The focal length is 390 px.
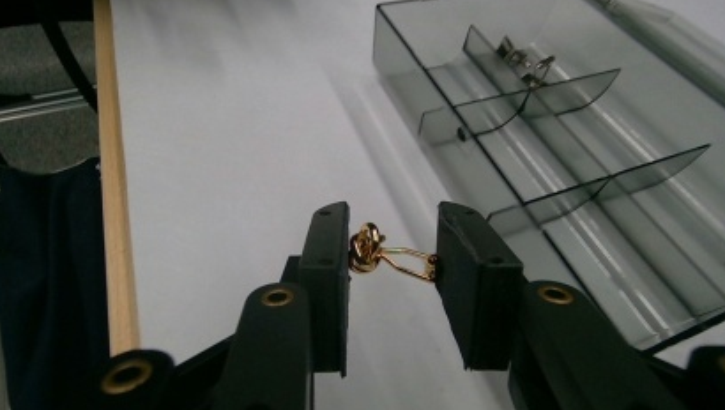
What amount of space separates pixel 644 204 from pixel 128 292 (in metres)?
0.233

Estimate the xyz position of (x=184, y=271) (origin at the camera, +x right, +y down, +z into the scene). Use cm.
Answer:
(-7.2, 2.7, 15.4)

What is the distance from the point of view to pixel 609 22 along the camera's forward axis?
0.204m

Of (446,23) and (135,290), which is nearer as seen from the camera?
(135,290)

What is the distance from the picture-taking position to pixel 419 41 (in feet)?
0.708

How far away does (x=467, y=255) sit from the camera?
76mm

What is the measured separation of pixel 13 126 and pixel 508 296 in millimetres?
1372

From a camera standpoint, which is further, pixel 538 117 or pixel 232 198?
pixel 538 117

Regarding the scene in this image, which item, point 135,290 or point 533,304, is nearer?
point 533,304

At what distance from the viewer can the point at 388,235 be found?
0.169 meters

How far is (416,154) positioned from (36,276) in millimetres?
220

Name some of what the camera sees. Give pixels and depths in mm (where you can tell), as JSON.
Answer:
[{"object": "gold knot cufflink", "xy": [382, 253]}, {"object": "box", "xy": [572, 135], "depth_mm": 209}]

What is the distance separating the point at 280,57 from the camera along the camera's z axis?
0.236 m

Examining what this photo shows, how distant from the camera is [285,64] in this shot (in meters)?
0.232

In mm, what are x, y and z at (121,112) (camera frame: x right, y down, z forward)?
(-127, -49, 201)

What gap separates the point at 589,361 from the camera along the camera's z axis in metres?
0.051

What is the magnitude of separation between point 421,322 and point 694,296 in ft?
0.381

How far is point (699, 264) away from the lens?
16.9cm
